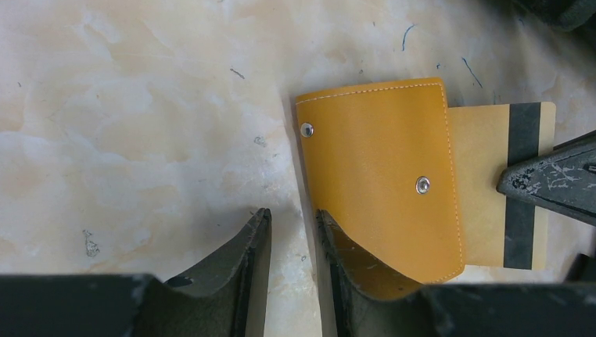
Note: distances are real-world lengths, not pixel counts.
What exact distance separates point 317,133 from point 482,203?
0.314 feet

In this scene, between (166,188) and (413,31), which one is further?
(413,31)

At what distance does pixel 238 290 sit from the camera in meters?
0.074

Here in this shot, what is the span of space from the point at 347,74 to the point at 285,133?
4.8 centimetres

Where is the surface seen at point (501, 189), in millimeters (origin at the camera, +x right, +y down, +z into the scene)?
(101, 10, 168)

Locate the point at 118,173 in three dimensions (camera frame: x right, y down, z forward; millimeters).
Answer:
(-70, 2, 129)

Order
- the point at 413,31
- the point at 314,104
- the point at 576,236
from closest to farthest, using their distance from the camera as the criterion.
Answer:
the point at 314,104, the point at 413,31, the point at 576,236

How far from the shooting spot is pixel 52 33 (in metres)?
0.122

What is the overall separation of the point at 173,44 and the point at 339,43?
8.2cm

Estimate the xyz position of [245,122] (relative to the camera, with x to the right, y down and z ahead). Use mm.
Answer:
(-24, -21, 151)

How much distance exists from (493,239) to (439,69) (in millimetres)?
101

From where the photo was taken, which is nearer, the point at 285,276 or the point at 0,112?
the point at 0,112

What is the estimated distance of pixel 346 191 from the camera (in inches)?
6.07

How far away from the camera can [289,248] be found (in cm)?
15.9

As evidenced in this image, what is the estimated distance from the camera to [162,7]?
0.138m

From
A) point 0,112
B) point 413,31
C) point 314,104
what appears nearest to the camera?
point 0,112

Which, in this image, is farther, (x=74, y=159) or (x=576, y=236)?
(x=576, y=236)

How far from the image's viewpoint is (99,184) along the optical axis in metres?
0.126

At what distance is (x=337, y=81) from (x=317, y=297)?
108 mm

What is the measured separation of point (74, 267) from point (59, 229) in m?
0.015

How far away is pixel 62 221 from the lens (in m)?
0.121

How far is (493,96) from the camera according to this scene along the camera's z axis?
224 mm

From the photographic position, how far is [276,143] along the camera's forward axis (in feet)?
0.517
